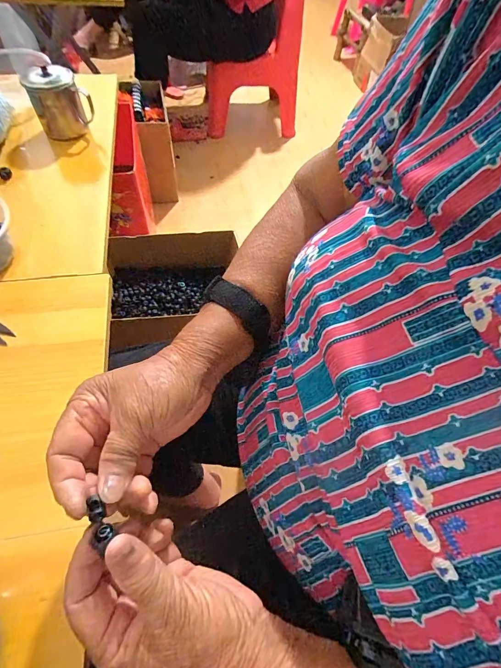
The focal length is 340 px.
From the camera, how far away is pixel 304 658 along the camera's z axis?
0.661ft

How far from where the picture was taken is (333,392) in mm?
213

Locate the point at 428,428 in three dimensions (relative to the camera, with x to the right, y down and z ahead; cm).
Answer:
(8.4, 4.5, 16.1)

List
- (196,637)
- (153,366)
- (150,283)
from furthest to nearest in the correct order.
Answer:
(150,283) > (153,366) > (196,637)

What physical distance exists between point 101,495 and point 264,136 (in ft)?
5.82

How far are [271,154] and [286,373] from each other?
5.110 ft

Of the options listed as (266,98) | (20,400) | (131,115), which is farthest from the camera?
(266,98)

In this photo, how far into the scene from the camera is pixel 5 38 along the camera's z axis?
1.28 metres

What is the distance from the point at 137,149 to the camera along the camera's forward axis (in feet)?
3.42

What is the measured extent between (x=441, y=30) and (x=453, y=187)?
0.09 metres

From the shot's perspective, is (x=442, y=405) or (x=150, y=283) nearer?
(x=442, y=405)

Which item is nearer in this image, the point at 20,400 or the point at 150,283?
the point at 20,400

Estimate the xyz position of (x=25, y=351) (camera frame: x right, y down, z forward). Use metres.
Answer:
(-0.255, 0.019, 0.383)

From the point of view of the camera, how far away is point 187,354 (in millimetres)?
254

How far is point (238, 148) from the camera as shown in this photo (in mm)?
1535

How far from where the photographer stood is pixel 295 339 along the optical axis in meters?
0.24

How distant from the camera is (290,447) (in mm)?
254

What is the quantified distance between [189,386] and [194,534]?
23.0 cm

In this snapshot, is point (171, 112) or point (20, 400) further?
point (171, 112)

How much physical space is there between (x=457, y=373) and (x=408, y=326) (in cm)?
3.1

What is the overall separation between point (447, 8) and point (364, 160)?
0.256ft

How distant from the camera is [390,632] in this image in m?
0.17

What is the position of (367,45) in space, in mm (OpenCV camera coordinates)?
(602, -1481, 1741)
